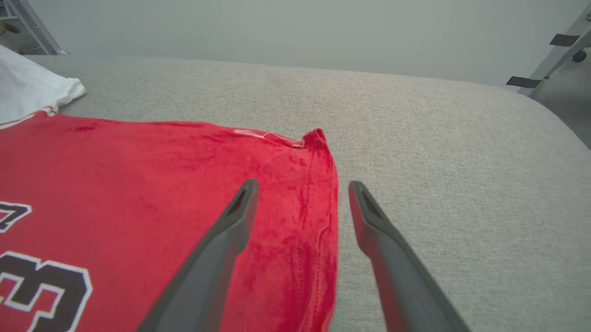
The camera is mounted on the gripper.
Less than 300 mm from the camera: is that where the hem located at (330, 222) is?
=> yes
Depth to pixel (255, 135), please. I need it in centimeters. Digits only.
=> 20.2
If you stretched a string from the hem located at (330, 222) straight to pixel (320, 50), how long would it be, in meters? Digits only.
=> 0.368
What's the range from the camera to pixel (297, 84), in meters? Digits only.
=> 0.265
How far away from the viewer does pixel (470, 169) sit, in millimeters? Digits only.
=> 194
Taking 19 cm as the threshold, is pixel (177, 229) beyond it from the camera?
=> no
